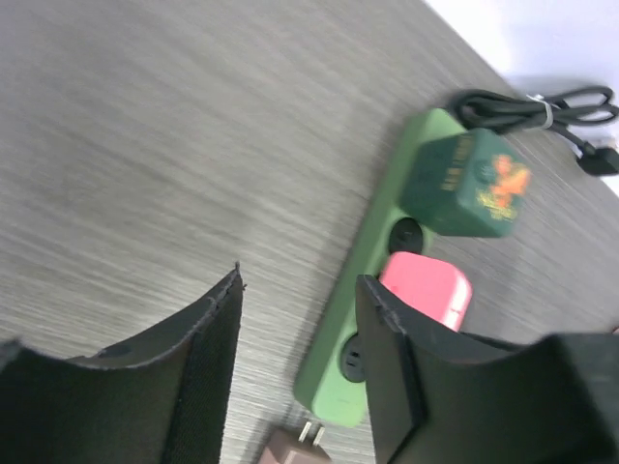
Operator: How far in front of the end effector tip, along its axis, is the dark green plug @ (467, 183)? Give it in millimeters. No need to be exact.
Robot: 88
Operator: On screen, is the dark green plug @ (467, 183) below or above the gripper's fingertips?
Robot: above
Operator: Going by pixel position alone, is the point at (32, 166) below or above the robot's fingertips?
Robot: above
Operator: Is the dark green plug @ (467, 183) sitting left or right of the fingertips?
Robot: right
